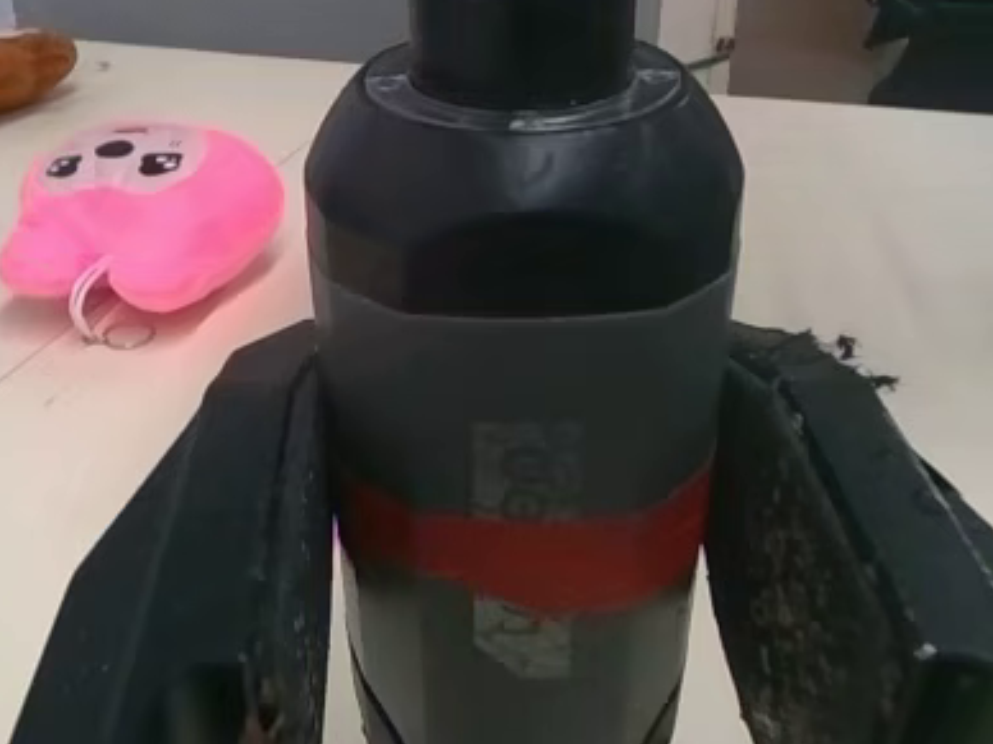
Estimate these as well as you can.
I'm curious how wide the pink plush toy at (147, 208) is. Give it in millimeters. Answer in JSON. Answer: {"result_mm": 97}
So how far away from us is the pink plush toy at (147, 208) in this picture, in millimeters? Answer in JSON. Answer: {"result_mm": 329}
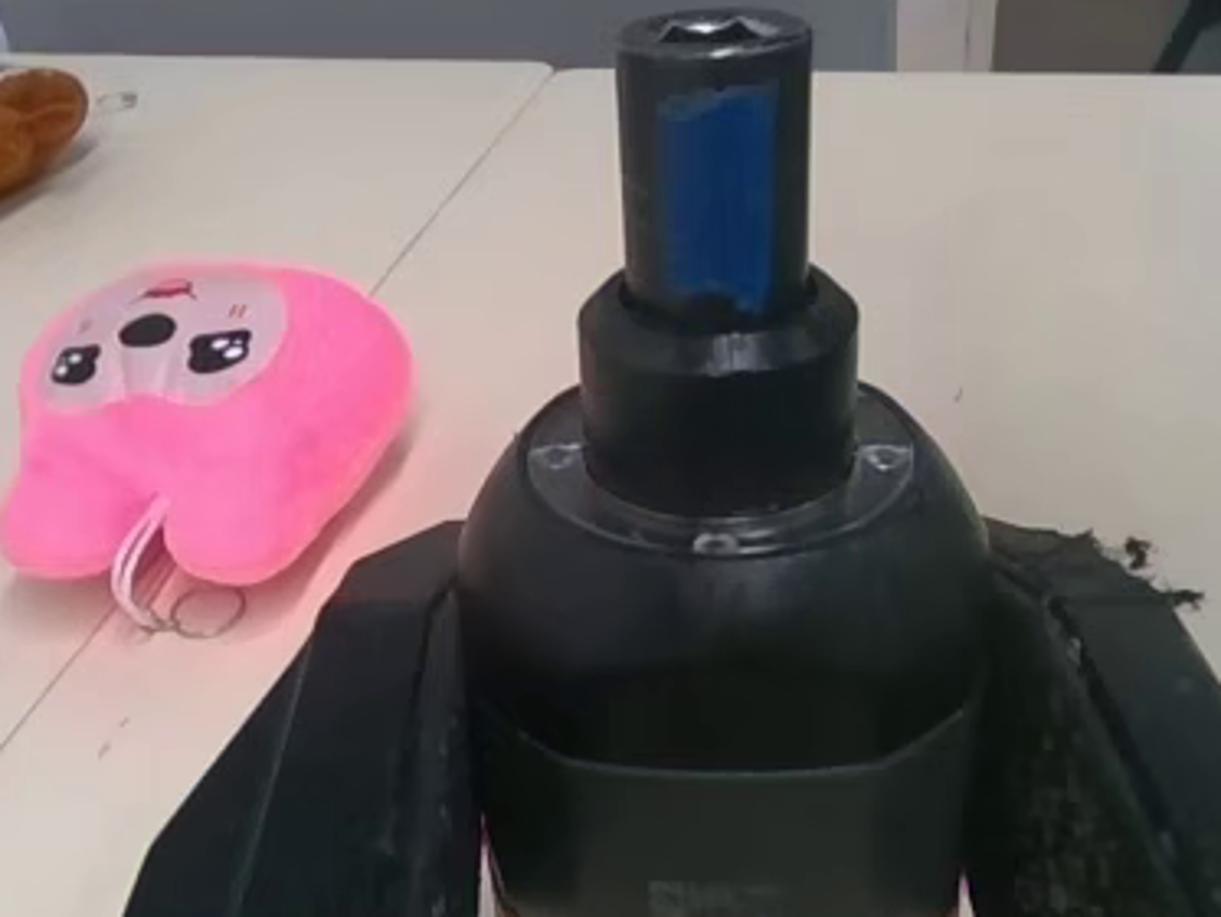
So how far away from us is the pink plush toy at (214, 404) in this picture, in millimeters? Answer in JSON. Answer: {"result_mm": 280}
